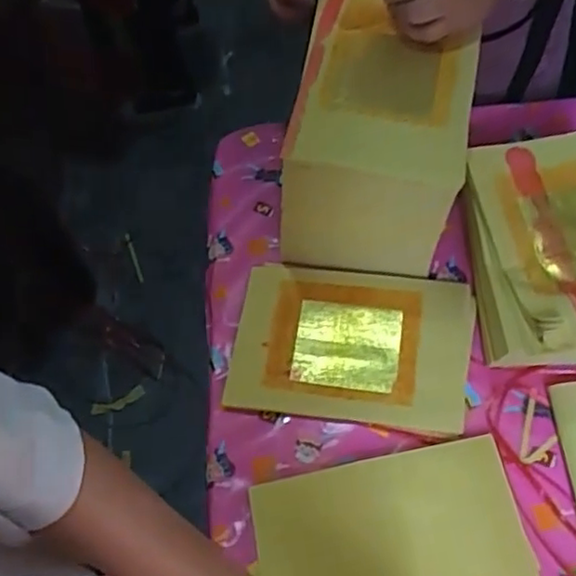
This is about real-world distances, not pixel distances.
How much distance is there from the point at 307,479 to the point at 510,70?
1.883 feet

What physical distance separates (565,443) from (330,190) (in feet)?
1.043

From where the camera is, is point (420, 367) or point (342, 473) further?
point (420, 367)

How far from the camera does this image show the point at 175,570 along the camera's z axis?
365mm

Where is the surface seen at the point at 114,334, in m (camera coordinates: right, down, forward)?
(-0.401, 0.110, 1.560)

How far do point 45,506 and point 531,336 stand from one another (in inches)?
15.45

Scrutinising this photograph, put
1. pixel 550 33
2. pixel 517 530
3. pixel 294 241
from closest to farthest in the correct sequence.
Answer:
1. pixel 517 530
2. pixel 294 241
3. pixel 550 33

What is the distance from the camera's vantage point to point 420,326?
67.0 cm

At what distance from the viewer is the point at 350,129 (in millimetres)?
605

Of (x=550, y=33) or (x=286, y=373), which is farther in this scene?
(x=550, y=33)

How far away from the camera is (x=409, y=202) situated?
60.5 cm

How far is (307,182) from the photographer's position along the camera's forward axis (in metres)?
0.617

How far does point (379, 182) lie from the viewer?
23.33 inches

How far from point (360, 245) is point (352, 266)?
0.033 metres

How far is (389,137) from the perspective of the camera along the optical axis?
60.0cm

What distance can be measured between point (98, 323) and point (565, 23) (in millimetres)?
1165

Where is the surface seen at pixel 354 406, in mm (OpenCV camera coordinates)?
(65, 115, 640)

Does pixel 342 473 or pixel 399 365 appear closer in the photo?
pixel 342 473

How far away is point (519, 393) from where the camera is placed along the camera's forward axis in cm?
62.7

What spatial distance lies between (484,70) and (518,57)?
0.147 ft

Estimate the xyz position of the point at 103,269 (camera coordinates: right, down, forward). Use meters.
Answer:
(-0.441, -0.043, 1.618)

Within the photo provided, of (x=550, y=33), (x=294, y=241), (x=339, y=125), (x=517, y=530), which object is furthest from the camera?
(x=550, y=33)

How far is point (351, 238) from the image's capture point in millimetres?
671
